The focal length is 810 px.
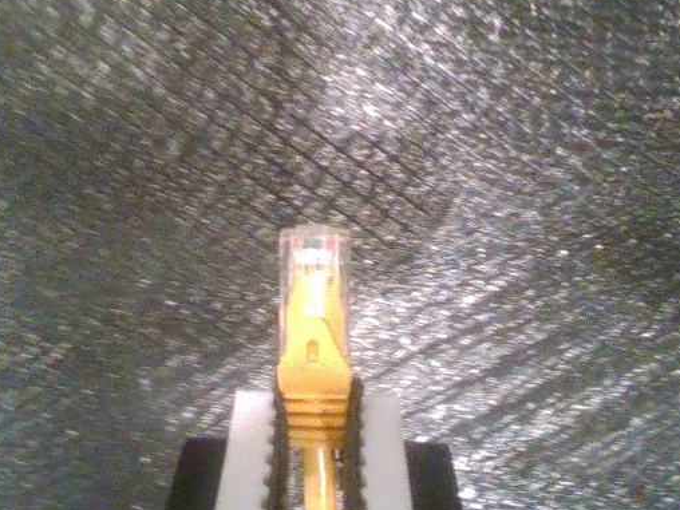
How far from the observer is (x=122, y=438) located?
0.312 meters

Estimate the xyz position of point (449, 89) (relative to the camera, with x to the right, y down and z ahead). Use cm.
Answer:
(3.9, -5.9, 29.2)

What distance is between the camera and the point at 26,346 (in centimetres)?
30.4

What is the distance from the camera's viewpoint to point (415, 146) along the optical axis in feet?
0.969

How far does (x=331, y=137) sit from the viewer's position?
29.3 cm

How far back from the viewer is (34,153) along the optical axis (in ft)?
0.952

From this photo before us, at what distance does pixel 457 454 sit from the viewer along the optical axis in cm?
31.7

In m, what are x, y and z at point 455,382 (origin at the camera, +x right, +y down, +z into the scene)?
(0.044, 0.048, 0.312)

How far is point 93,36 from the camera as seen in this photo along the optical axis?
0.928 ft

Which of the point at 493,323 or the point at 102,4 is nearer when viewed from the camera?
the point at 102,4

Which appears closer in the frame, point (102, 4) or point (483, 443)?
point (102, 4)

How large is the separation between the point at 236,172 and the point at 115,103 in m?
0.049

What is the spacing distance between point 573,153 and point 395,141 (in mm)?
65

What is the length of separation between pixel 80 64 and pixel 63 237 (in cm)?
6.2

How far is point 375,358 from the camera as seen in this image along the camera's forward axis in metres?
0.309

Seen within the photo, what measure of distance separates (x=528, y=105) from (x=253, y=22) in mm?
102

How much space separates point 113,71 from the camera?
0.936 ft

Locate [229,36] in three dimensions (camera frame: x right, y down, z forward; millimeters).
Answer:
(-39, -77, 285)

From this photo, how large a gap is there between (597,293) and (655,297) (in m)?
0.022

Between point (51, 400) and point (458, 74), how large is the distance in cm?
19.3
